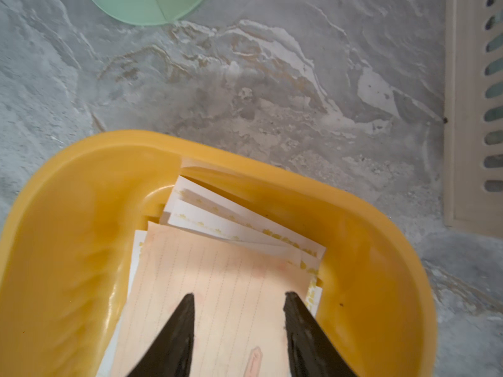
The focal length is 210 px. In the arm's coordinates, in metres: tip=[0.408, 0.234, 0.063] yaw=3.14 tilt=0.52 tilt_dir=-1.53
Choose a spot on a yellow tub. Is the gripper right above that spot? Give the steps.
Yellow tub: at (54, 296)
Where the gripper would land: (245, 279)
Offset right in the image: about -0.092 m
Offset up in the image: about 0.001 m
Image right, in the arm's axes = (cos(yaw), sin(yaw)) = (cos(3.14), sin(3.14)) = (-1.000, 0.002)
Image up, in the arm's axes = (-sin(yaw), cos(yaw)) = (-0.002, -1.000)
Move = offset right * image right + offset up * image up = -0.092 * (-1.000, 0.002) + 0.001 * (-0.002, -1.000) = (0.092, -0.001) m
Goal = tip + move = (0.408, 0.234) + (0.092, -0.001) = (0.500, 0.233) m
Length of the move = sqrt(0.092^2 + (-0.001)^2) = 0.092 m
Lined up (within 0.02 m)? 0.092 >= 0.02, so no
